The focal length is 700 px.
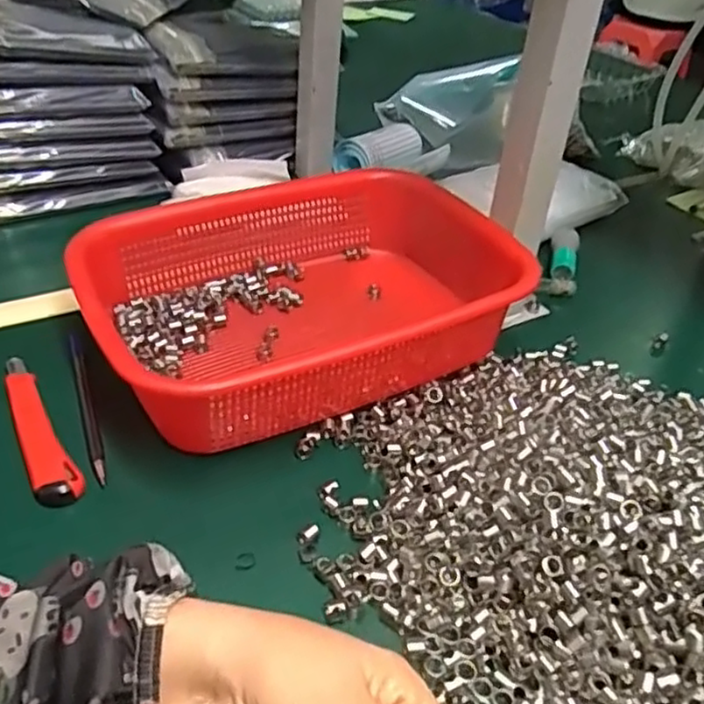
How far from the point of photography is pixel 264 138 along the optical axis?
74.2 cm

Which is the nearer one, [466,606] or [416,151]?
[466,606]

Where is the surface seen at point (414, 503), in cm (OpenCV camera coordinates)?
(3.4, 8.3, 38.6)

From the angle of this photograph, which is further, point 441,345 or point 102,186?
point 102,186

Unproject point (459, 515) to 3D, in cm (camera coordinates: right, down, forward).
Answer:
(5.7, 8.6, 37.3)

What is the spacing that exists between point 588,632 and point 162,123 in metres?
0.58

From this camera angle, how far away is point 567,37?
43.5 cm

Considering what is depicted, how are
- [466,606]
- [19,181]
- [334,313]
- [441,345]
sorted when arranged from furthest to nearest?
[19,181]
[334,313]
[441,345]
[466,606]

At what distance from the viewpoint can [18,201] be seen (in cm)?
65.0

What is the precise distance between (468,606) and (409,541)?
0.04 m

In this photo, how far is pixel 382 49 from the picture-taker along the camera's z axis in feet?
4.69

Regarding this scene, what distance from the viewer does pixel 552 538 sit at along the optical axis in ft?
1.15

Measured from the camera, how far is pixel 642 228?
2.415 ft

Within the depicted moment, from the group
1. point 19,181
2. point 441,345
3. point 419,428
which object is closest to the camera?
point 419,428

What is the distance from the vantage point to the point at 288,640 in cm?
25.5

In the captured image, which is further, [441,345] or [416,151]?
[416,151]

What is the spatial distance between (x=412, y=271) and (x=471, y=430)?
192 mm

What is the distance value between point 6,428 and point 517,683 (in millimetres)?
317

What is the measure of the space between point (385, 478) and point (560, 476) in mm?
100

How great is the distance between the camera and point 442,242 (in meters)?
0.55

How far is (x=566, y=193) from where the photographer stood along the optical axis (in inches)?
26.61

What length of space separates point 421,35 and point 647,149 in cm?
72.1

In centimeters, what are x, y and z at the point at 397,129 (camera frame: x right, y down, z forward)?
(5.1, -25.4, 80.2)
